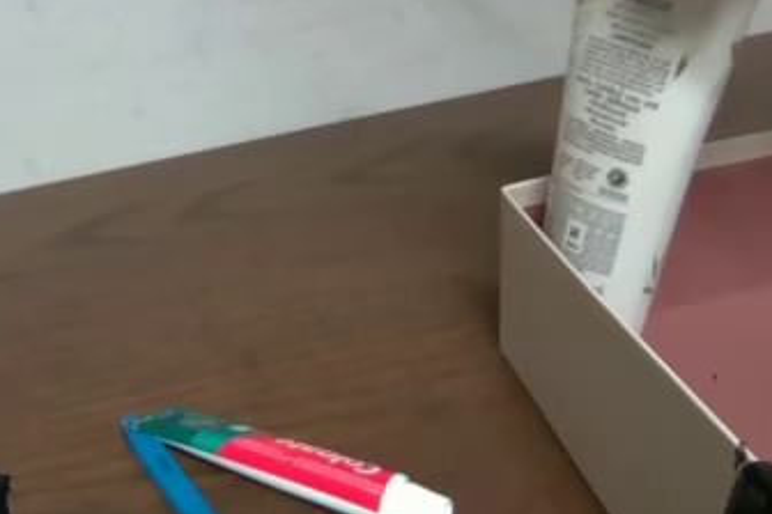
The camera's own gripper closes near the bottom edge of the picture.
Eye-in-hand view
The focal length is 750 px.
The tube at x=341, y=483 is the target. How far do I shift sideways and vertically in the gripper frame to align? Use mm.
left by 5 mm; down by 139 mm
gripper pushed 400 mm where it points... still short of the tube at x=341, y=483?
no
